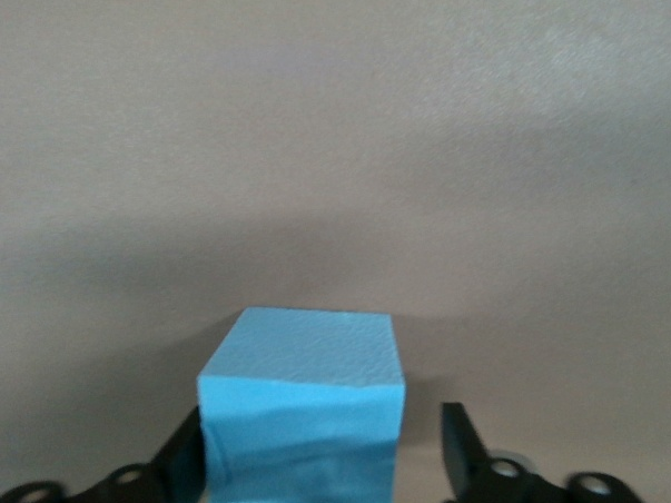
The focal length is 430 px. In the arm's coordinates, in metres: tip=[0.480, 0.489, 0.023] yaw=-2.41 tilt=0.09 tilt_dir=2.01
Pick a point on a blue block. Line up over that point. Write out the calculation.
Blue block: pixel (302, 420)
Spot straight below the gripper: (330, 416)
Gap right in the picture ≈ -0.005 m
Gap up in the picture ≈ 0.022 m
Picture right, in the arm's axes = (cos(yaw), sin(yaw)) = (cos(-2.41), sin(-2.41)) = (-0.744, -0.668)
Picture up, in the arm's axes = (-sin(yaw), cos(yaw)) = (0.668, -0.744)
Move = gap right × picture right + gap up × picture up = -0.005 × (-0.744, -0.668) + 0.022 × (0.668, -0.744) = (0.018, -0.013) m
Target = tip + move = (0.480, 0.489) + (0.018, -0.013) = (0.498, 0.476) m
Length of the move = √(0.018² + (-0.013)²) = 0.022 m
Lined up before moving (within 0.02 m)? 0.022 ≥ 0.02, so no
